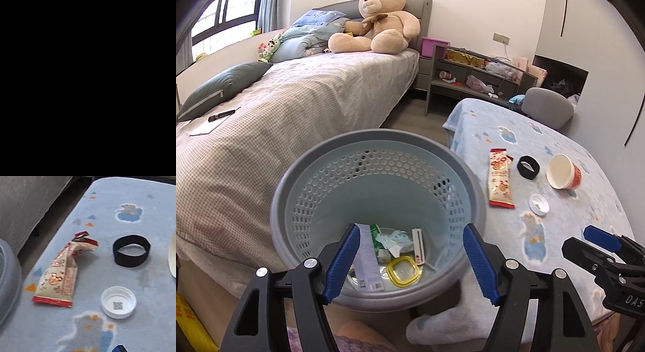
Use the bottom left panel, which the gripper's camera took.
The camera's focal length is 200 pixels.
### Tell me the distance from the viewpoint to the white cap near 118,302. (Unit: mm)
Somewhere near 232 millimetres.

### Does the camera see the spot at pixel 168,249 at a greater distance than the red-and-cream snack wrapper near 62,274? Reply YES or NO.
YES.

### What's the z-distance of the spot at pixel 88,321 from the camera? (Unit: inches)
Maybe 8.4 inches.

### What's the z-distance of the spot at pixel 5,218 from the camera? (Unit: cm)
Looks like 77.0 centimetres.

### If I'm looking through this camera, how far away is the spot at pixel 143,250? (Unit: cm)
30.7 centimetres, roughly.

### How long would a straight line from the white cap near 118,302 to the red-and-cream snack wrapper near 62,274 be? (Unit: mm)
75 millimetres

